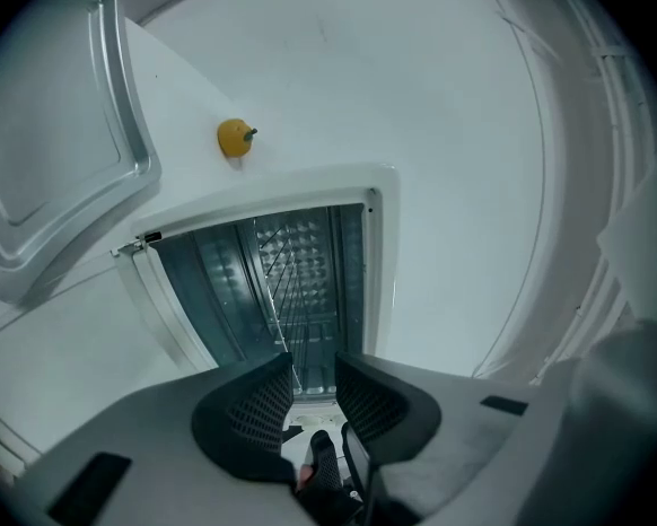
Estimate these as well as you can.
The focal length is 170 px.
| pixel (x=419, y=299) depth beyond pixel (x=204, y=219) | 21.7 inches |
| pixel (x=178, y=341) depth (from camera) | 5.7 inches |
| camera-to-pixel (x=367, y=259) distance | 5.5 inches |
